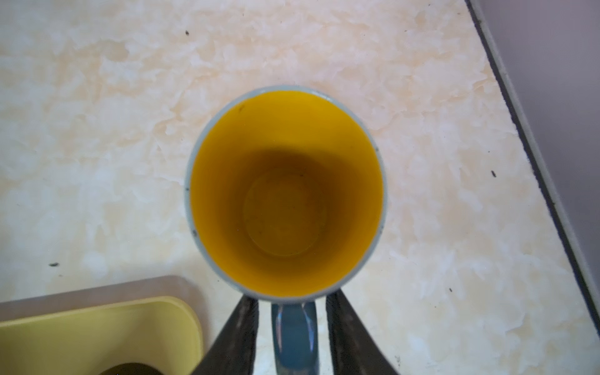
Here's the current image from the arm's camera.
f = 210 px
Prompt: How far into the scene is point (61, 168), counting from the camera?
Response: 0.199m.

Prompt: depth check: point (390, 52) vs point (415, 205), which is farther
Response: Point (390, 52).

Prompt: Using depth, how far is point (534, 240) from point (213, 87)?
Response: 0.350m.

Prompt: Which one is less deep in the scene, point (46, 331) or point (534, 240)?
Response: Point (46, 331).

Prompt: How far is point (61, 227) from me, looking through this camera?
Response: 0.187m.

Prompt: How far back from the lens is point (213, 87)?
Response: 0.226m.

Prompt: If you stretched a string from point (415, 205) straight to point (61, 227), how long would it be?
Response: 0.326m.

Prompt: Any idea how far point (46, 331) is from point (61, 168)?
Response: 0.129m.

